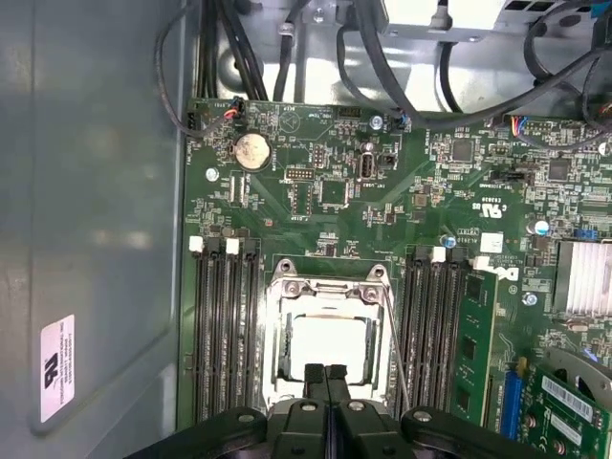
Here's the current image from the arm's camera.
Q: What distance is there between the spot at pixel column 244, row 444 and the cpu cover located at column 330, row 288? (in inches)
A: 5.1 inches
Q: What distance is there between the spot at pixel column 327, row 107 and the spot at pixel column 336, row 240? (in inches)
A: 3.1 inches
Q: What distance is there between the spot at pixel column 374, row 31 and the spot at pixel column 547, row 147? (in inches)
A: 5.3 inches
Q: What distance is there between the spot at pixel column 238, row 258 and the spot at pixel column 403, row 140? (in inches)
A: 4.7 inches
